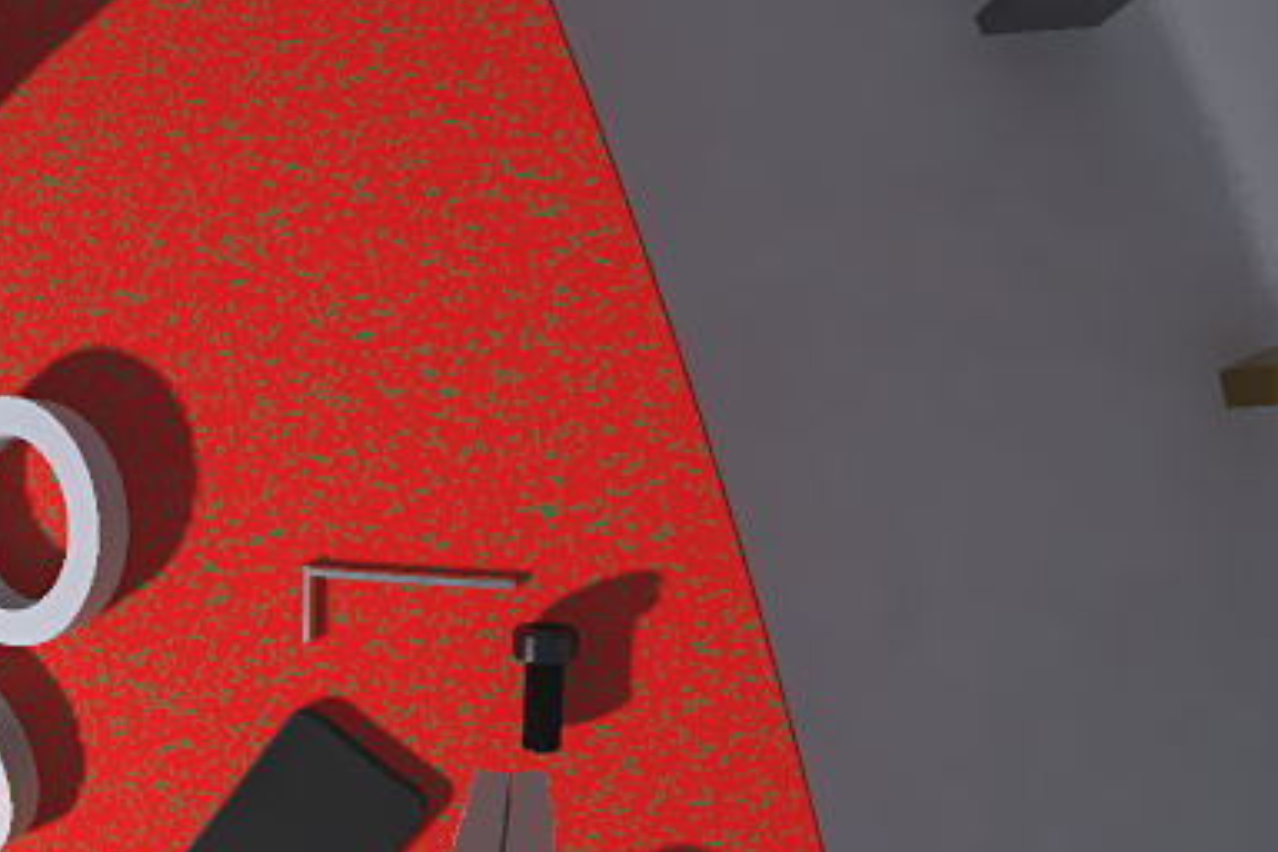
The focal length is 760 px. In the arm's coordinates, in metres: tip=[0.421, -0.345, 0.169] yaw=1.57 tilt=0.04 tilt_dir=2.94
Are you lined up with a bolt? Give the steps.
Bolt: pixel (544, 680)
Spot straight below the gripper: (527, 660)
Offset right in the image: about 0.005 m
Offset up in the image: about -0.009 m
Image right, in the arm's axes = (cos(yaw), sin(yaw)) = (cos(1.57), sin(1.57)) = (0.001, 1.000)
Image up, in the arm's axes = (-sin(yaw), cos(yaw)) = (-1.000, 0.001)
Move = offset right * image right + offset up * image up = 0.005 * (0.001, 1.000) + (-0.009) * (-1.000, 0.001) = (0.009, 0.005) m
Goal = tip + move = (0.421, -0.345) + (0.009, 0.005) = (0.430, -0.340) m
Distance to move = sqrt(0.009^2 + 0.005^2) = 0.010 m
Lined up (within 0.02 m)? 0.010 < 0.02, so yes
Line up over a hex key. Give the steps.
Hex key: pixel (384, 577)
Spot straight below the gripper: (527, 660)
Offset right in the image: about -0.055 m
Offset up in the image: about 0.029 m
Image right, in the arm's axes = (cos(yaw), sin(yaw)) = (cos(1.57), sin(1.57)) = (0.001, 1.000)
Image up, in the arm's axes = (-sin(yaw), cos(yaw)) = (-1.000, 0.001)
Move = offset right * image right + offset up * image up = -0.055 * (0.001, 1.000) + 0.029 * (-1.000, 0.001) = (-0.029, -0.055) m
Goal = tip + move = (0.421, -0.345) + (-0.029, -0.055) = (0.392, -0.400) m
Distance to move = sqrt((-0.029)^2 + (-0.055)^2) = 0.062 m
Lined up before moving (within 0.02 m)? 0.062 >= 0.02, so no
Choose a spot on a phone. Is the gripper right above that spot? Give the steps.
Phone: pixel (291, 843)
Spot straight below the gripper: (527, 660)
Offset right in the image: about -0.105 m
Offset up in the image: about -0.088 m
Image right, in the arm's axes = (cos(yaw), sin(yaw)) = (cos(1.57), sin(1.57)) = (0.001, 1.000)
Image up, in the arm's axes = (-sin(yaw), cos(yaw)) = (-1.000, 0.001)
Move = offset right * image right + offset up * image up = -0.105 * (0.001, 1.000) + (-0.088) * (-1.000, 0.001) = (0.088, -0.105) m
Goal = tip + move = (0.421, -0.345) + (0.088, -0.105) = (0.509, -0.450) m
Distance to move = sqrt(0.088^2 + (-0.105)^2) = 0.137 m
Lined up (within 0.02 m)? 0.137 >= 0.02, so no
